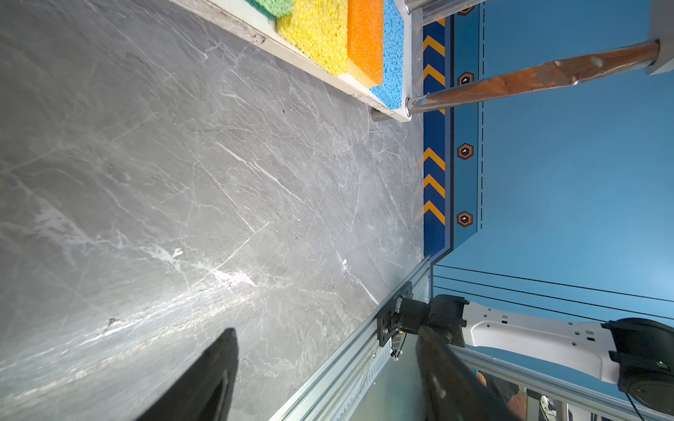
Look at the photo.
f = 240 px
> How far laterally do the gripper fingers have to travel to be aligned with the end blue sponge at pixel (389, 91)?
8.5 cm to the right
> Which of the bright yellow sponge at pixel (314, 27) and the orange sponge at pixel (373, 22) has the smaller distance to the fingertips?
the bright yellow sponge
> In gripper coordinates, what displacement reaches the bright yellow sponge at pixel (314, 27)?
0.8 cm to the left / 12.2 cm up / 16.2 cm forward
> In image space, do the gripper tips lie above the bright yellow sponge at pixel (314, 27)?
no
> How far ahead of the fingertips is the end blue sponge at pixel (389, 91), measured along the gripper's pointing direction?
27.7 cm
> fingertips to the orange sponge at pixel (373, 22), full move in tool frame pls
5.3 cm to the right / 14.0 cm up / 25.0 cm forward
